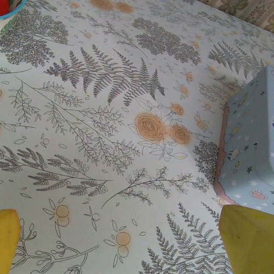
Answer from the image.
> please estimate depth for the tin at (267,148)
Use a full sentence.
The tin at (267,148) sits 203 mm from the camera.
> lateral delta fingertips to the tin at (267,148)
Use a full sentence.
The sideways correction needed to align the end effector with the tin at (267,148) is 138 mm to the right.
